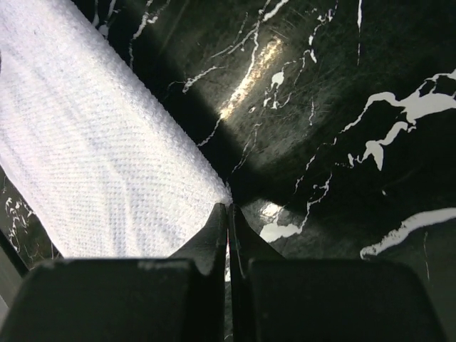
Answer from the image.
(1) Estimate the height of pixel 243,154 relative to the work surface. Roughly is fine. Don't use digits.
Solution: zero centimetres
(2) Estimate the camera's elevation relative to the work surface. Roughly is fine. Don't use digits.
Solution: fourteen centimetres
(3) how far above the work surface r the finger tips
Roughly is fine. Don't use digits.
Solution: two centimetres
